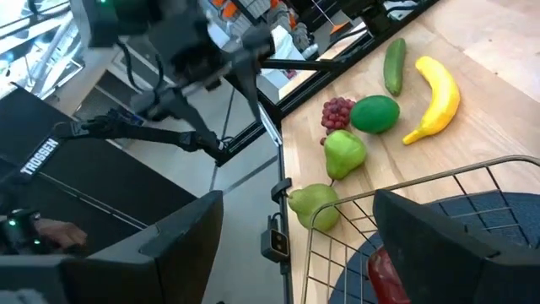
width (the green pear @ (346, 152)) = 7 centimetres
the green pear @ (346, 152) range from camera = 47 centimetres
